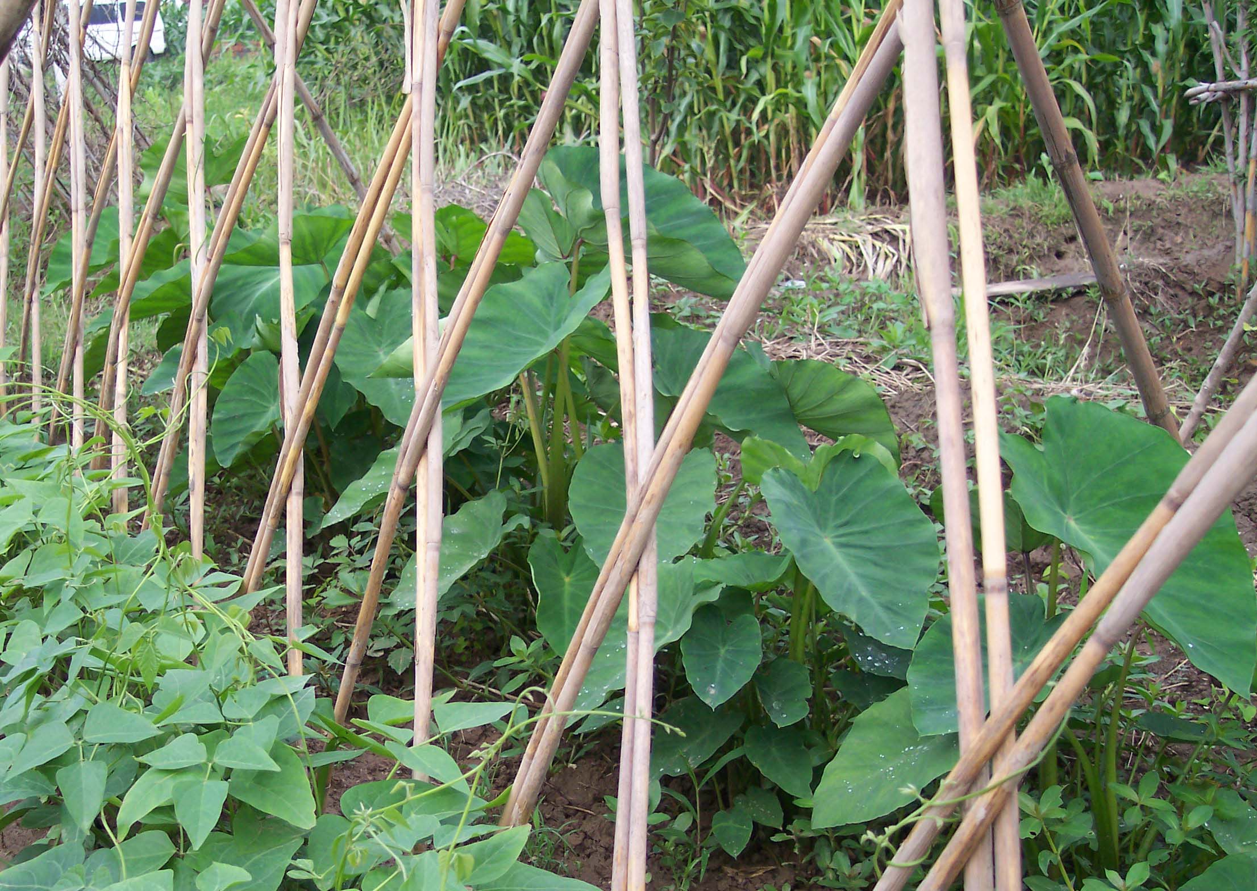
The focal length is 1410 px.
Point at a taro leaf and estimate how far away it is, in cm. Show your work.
Location: (511, 330)
Edges: (372, 376), (608, 273)
Apparent span = √((608 − 372)² + (376 − 273)²) = 257 px
Actual span ≈ 40.3 cm
Depth = focal length × actual span / apparent span = 1410 × 40.3 / 257 = 221.1 cm
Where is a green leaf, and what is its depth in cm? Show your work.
Location: (666, 221)
Edges: (543, 161), (739, 274)
Apparent span = √((739 − 543)² + (274 − 161)²) = 226 px
Actual span ≈ 37.7 cm
Depth = focal length × actual span / apparent span = 1410 × 37.7 / 226 = 235.2 cm
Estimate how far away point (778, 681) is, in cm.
201.0
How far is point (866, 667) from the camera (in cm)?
197.6
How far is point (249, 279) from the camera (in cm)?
276.2
